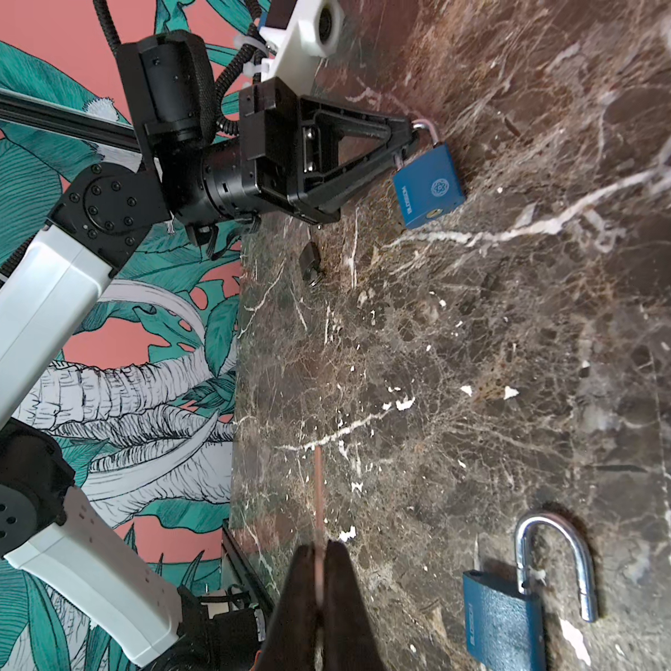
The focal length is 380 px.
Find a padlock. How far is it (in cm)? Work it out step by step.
Pixel: (426, 180)
Edges: (393, 181), (452, 162)
Apparent size = sqrt((452 - 393)^2 + (181 - 162)^2) = 62 px
Actual size ≈ 4.1 cm
Depth = focal length * actual size / apparent size = 380 * 4.1 / 62 = 25.1 cm
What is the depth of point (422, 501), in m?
0.25
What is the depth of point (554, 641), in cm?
16.4
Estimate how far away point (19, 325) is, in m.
0.28
